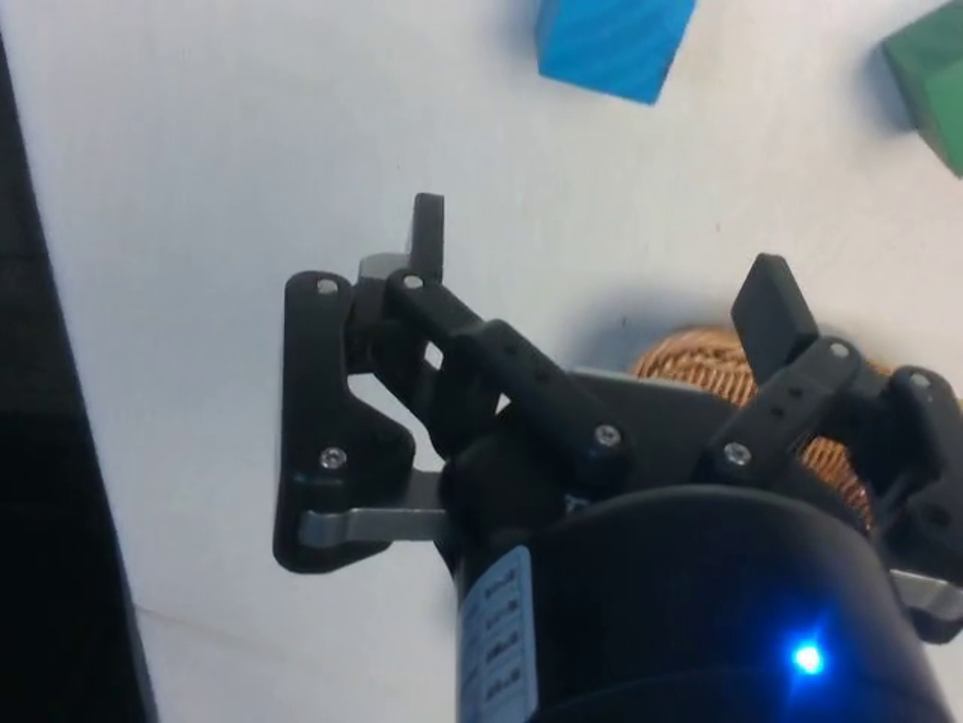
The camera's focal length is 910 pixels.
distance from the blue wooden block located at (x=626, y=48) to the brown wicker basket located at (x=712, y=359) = 15cm
